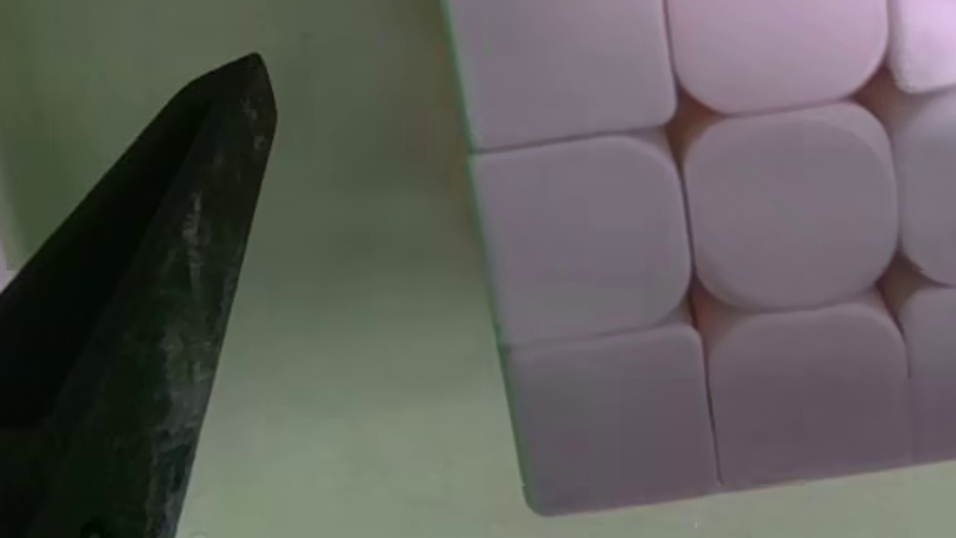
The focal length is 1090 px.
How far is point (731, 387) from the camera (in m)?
0.099
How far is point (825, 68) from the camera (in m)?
0.092
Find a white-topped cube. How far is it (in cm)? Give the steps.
Position in the image: (775, 192)
Opposite edges: (689, 223), (897, 194)
Apparent size = √((897 - 689)² + (223 - 194)²) = 210 px
Real size ≈ 1.9 cm
Depth = focal length × real size / apparent size = 1090 × 1.9 / 210 = 9.9 cm
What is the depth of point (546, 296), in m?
0.096
